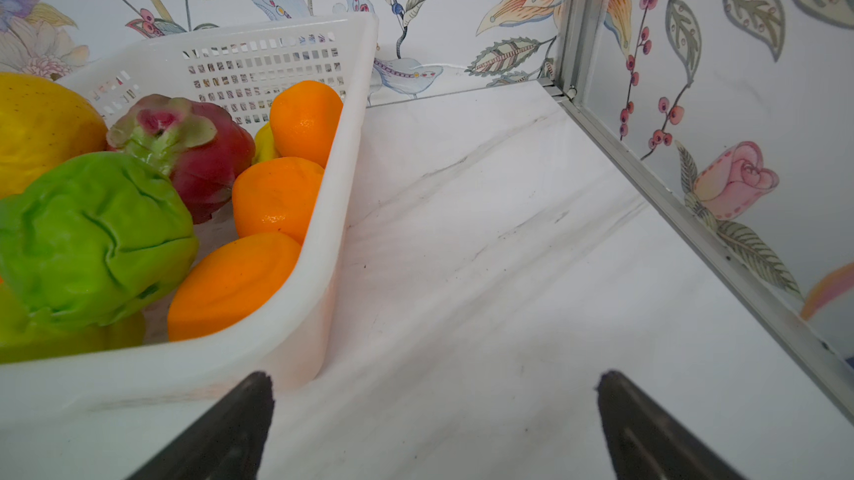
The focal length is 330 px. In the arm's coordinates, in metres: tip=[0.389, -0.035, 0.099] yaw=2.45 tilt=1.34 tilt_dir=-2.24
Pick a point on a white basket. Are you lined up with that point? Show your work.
White basket: at (338, 177)
Where the gripper would land if it went straight down: (445, 478)
Gap right in the image ≈ -0.039 m
Gap up in the image ≈ 0.081 m
Image right, in the arm's axes = (cos(yaw), sin(yaw)) = (cos(2.45), sin(2.45)) = (-0.770, 0.638)
Image up, in the arm's axes = (-sin(yaw), cos(yaw)) = (-0.638, -0.770)
Move = gap right × image right + gap up × image up = -0.039 × (-0.770, 0.638) + 0.081 × (-0.638, -0.770) = (-0.022, -0.087) m
New position = tip + move = (0.389, -0.035) + (-0.022, -0.087) = (0.367, -0.122) m
Distance to move = √((-0.022)² + (-0.087)²) = 0.090 m
Lined up (within 0.02 m)? 0.090 ≥ 0.02, so no
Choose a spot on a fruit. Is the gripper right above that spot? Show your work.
Fruit: at (121, 207)
Where the gripper would land if it went straight down: (445, 478)
Gap right in the image ≈ -0.126 m
Gap up in the image ≈ 0.066 m
Image right, in the arm's axes = (cos(yaw), sin(yaw)) = (cos(2.45), sin(2.45)) = (-0.770, 0.638)
Image up, in the arm's axes = (-sin(yaw), cos(yaw)) = (-0.638, -0.770)
Move = gap right × image right + gap up × image up = -0.126 × (-0.770, 0.638) + 0.066 × (-0.638, -0.770) = (0.055, -0.131) m
New position = tip + move = (0.389, -0.035) + (0.055, -0.131) = (0.444, -0.166) m
Distance to move = √(0.055² + (-0.131)²) = 0.142 m
Lined up (within 0.02 m)? 0.142 ≥ 0.02, so no
